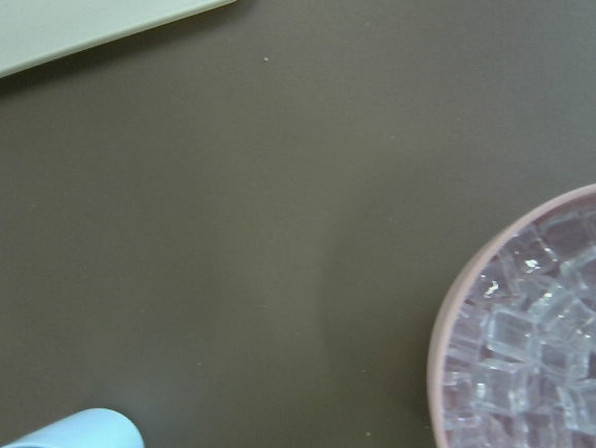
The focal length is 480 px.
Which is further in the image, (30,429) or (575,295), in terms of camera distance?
(30,429)

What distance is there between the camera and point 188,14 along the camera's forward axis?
311mm

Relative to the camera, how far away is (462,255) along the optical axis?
1.012 feet

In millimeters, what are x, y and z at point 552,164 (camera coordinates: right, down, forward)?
(166, -39, 311)

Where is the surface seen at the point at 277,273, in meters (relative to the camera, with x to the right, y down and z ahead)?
(-0.013, 0.032, 0.307)

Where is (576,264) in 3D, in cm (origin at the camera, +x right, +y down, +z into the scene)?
(14.0, 2.0, 23.8)

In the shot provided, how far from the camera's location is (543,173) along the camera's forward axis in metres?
0.311

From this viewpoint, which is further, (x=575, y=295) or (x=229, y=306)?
(x=229, y=306)

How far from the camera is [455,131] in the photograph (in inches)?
12.29

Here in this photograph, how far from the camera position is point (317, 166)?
310 mm

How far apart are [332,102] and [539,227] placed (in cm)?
14.6

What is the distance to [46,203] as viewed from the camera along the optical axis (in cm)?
30.8

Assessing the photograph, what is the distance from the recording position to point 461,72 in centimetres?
31.4

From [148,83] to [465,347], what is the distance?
0.247 metres

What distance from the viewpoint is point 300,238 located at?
0.308 m

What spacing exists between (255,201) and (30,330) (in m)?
0.163

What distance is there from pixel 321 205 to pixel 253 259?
0.056 meters

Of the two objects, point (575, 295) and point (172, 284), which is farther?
point (172, 284)

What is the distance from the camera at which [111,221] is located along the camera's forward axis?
1.010 ft

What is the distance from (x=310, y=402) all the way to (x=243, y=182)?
14.6 cm

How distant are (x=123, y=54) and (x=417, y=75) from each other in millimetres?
191
